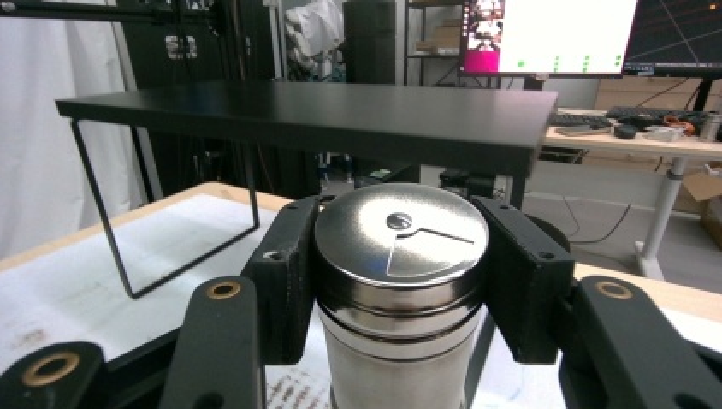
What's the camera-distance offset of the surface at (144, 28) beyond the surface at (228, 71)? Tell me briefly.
by 0.40 m
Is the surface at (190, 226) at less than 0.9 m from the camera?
Yes
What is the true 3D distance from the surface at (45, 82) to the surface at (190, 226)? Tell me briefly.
Straight line: 1.43 m.
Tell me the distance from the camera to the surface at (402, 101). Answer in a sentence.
It's 0.28 m away.
